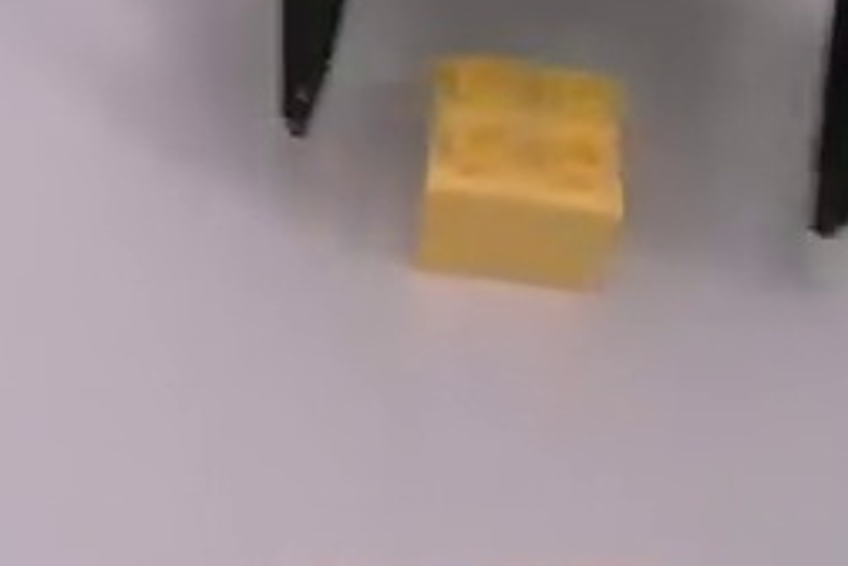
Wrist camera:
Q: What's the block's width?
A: 3 centimetres
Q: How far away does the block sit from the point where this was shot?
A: 21 centimetres
